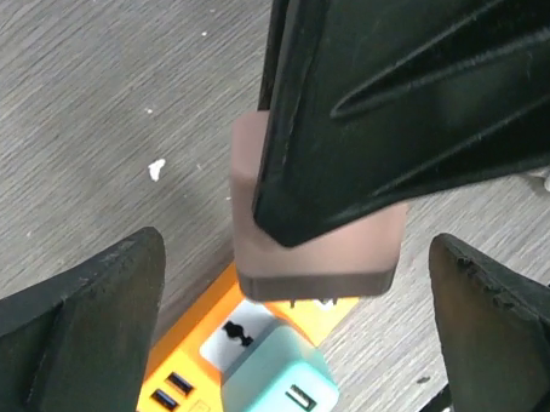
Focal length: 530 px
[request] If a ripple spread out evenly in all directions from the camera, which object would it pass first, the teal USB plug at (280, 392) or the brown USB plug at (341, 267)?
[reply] the brown USB plug
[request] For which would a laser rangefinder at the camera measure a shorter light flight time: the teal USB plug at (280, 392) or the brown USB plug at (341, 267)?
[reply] the brown USB plug
